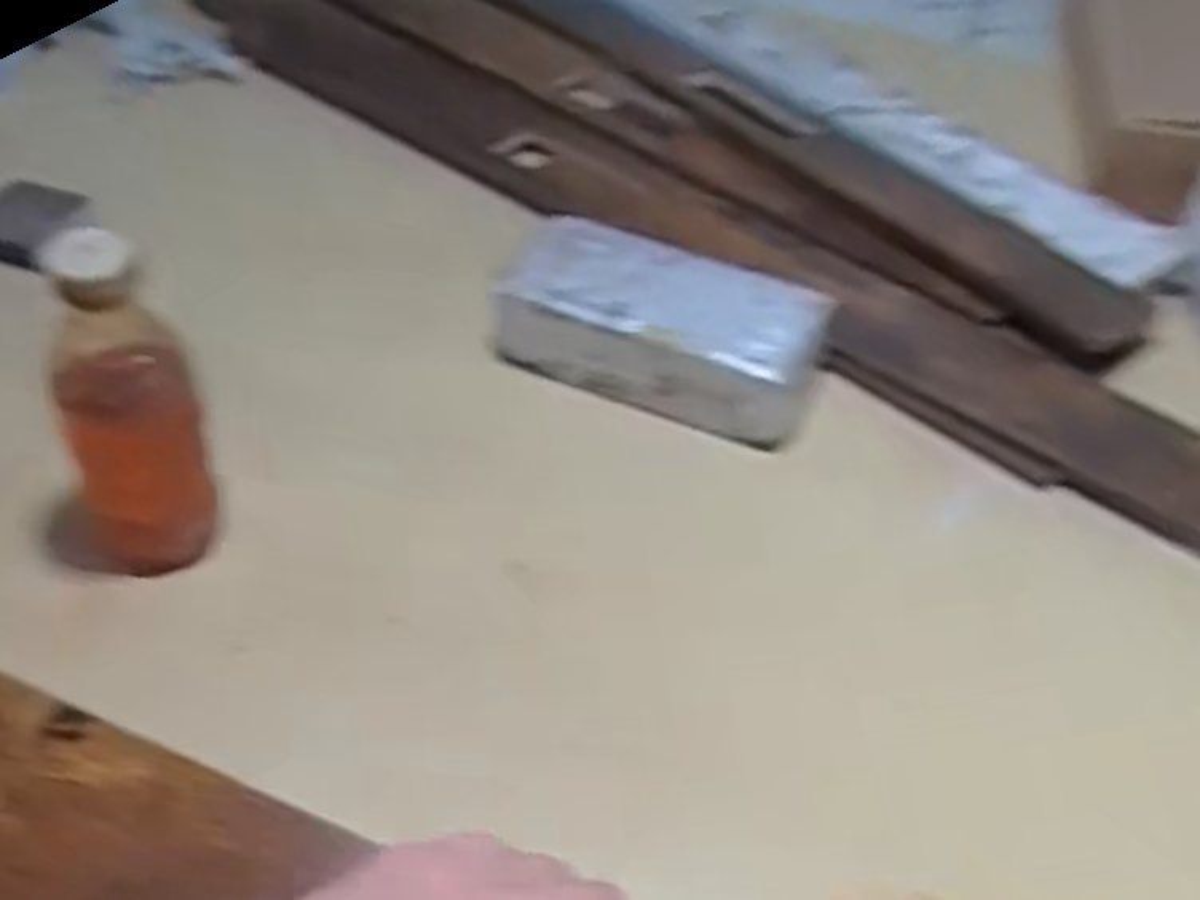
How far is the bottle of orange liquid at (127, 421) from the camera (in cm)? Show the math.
Opposite edges: (80, 227), (172, 570)
Physical span ≈ 18.6 cm
Span in pixels = √((172 − 80)² + (570 − 227)²) = 355 px
Focal length ≈ 1260 px
Depth = focal length × physical span / span in pixels = 1260 × 18.6 / 355 = 66.0 cm
